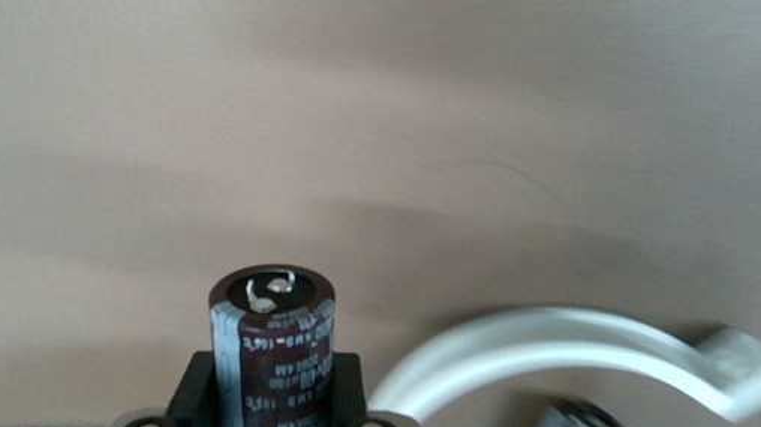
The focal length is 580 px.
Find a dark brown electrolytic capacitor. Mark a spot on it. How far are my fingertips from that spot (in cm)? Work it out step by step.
Where the fingertips would meet: at (274, 405), depth ≈ 16.4 cm
Dark brown electrolytic capacitor: at (271, 372), depth ≈ 13.0 cm
Forward = object depth − fingertip depth = 13.0 − 16.4 = -3.4 cm
Right of the fingertips ≈ 0.2 cm
Down from the fingertips ≈ -2.0 cm
Distance = √(forward² + right² + down²) = √((-3.4)² + 0.2² + (-2.0)²) = 3.9 cm
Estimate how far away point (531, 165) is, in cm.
21.0
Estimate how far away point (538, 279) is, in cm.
22.4
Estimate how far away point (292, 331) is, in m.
0.128
